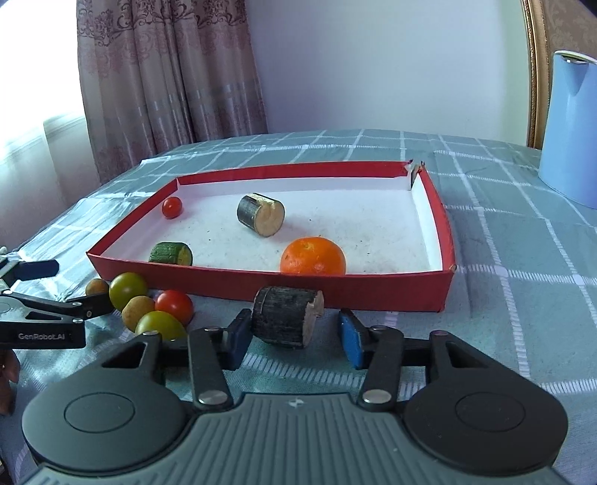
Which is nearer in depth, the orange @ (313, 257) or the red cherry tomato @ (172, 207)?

The orange

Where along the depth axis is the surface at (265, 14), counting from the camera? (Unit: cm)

Roughly 100.4 cm

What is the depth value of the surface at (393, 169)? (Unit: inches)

Roughly 12.0 in

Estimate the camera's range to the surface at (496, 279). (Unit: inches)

Roughly 7.0 in

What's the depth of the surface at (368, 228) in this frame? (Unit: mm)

Roughly 258 mm

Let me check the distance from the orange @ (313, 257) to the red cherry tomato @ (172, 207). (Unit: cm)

Roughly 23.5 cm

